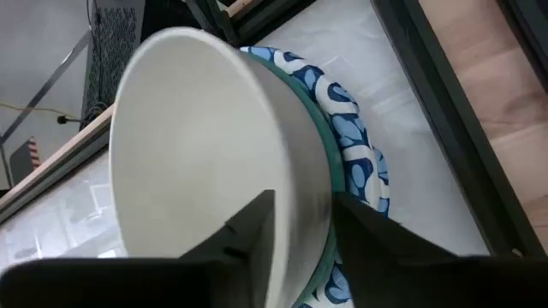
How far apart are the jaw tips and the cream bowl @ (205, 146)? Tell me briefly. About 10.2 centimeters.
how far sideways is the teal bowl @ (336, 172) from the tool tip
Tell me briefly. Roughly 1.8 centimeters to the right.
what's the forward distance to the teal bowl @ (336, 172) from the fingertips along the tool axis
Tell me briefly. About 3.3 centimeters, forward only.
